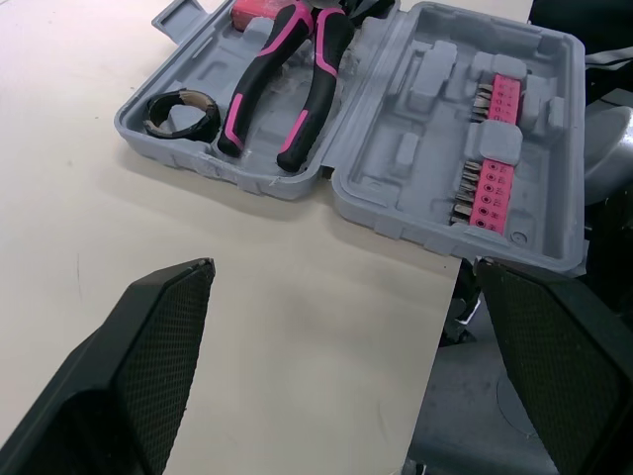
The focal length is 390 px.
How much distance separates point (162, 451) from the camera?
71mm

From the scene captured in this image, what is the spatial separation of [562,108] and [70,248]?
287 millimetres

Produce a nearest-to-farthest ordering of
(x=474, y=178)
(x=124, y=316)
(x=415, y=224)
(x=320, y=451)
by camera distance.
(x=124, y=316) → (x=320, y=451) → (x=415, y=224) → (x=474, y=178)

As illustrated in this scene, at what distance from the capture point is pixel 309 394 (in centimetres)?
15.3

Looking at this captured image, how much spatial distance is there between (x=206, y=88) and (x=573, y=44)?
249 millimetres

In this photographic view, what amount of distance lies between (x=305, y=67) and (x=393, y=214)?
136 millimetres

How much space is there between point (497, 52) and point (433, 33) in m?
0.05

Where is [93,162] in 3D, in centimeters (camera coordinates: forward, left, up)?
(21.9, 12.6, 4.6)

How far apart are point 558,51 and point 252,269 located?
0.26m

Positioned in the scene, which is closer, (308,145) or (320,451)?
(320,451)

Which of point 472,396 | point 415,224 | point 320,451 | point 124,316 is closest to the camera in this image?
point 124,316

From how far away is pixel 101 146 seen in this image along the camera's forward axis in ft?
0.74

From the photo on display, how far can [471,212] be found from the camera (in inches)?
7.39

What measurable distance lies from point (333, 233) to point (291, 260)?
26mm

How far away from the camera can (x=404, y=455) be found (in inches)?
5.60

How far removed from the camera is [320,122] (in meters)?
0.20

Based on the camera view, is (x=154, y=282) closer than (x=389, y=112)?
Yes

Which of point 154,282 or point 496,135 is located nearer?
point 154,282

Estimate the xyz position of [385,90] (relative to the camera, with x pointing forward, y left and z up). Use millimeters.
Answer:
(234, -43, 93)

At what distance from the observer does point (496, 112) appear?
226mm

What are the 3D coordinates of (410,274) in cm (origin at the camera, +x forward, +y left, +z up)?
(18.0, -4.5, -1.5)

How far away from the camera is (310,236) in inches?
7.53

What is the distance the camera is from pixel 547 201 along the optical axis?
0.20 metres
